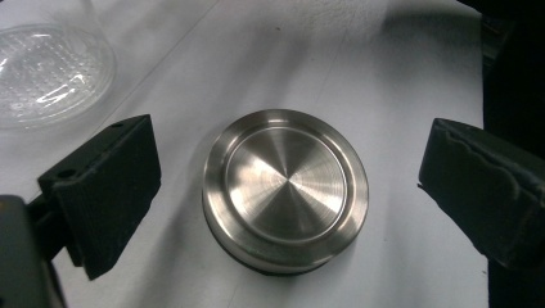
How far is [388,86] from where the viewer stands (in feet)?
0.616

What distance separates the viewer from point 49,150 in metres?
0.125

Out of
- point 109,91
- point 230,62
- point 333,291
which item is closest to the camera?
point 333,291

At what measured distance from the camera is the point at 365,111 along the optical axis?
173 millimetres

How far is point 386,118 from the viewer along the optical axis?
0.567 feet

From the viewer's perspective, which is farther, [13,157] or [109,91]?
[109,91]

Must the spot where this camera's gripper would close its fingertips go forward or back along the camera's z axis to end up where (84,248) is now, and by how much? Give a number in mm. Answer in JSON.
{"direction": "back", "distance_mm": 47}

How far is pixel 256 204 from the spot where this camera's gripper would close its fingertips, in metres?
0.027

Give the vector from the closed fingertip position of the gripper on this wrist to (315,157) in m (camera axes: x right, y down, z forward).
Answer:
(0.015, 0.006, 0.019)

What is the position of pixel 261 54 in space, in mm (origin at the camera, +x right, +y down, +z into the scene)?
(-7, -64, 180)

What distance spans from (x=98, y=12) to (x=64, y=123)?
3.29 inches

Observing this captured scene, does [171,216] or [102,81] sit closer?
[171,216]

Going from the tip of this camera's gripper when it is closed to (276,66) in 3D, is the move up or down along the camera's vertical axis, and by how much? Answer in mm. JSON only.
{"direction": "up", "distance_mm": 51}

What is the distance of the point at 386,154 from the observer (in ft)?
0.522

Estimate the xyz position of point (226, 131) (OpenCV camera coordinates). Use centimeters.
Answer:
(-2.0, -1.0, 12.5)

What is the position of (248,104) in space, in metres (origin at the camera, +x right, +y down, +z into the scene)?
(-0.014, -0.028, 0.158)

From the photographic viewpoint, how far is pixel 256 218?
0.356 ft

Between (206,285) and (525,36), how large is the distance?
0.389m

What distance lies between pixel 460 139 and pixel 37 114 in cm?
17.3

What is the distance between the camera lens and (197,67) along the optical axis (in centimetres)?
16.5

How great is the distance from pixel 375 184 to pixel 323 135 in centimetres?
4.3

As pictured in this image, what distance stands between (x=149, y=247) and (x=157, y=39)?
4.87 inches

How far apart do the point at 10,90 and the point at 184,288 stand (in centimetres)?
12.8

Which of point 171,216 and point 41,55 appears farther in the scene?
point 41,55

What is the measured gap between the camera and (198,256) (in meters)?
0.116

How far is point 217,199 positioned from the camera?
0.358 feet

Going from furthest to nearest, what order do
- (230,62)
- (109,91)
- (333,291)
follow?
1. (230,62)
2. (109,91)
3. (333,291)
